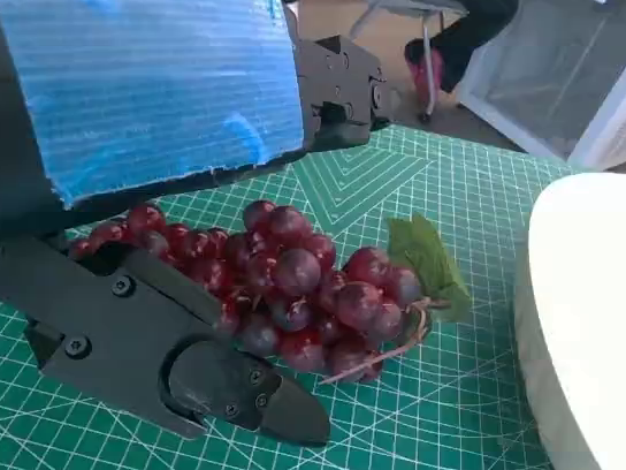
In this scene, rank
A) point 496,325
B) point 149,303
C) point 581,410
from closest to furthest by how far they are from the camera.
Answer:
point 149,303
point 581,410
point 496,325

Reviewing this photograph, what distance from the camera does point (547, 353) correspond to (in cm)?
18.4

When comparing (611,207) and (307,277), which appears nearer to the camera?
(307,277)

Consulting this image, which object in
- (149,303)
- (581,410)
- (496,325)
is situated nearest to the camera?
(149,303)

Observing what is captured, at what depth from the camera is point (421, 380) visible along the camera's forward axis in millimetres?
214

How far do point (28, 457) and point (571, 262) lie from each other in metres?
0.292

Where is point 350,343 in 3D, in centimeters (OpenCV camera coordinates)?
(1.5, 4.5, 18.5)

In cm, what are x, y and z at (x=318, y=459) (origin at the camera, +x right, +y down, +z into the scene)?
(0.2, 9.1, 17.9)

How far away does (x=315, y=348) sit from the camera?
0.181 m

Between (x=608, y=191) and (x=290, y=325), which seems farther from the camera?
(x=608, y=191)

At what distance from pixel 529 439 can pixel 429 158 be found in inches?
8.91

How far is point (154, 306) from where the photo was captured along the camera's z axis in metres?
0.085

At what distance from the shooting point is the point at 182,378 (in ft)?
0.283

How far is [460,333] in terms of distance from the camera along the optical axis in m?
0.239

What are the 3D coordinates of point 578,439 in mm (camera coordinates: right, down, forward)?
(98, 75, 162)

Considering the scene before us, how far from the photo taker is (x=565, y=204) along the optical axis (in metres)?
0.268

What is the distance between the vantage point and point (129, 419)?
0.590ft

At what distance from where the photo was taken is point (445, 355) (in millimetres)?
228

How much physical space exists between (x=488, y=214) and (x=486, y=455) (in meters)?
0.178

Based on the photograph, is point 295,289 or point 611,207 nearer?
point 295,289

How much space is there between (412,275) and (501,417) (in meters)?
0.084

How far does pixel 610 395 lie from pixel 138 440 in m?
0.220

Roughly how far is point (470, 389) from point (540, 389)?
34 millimetres
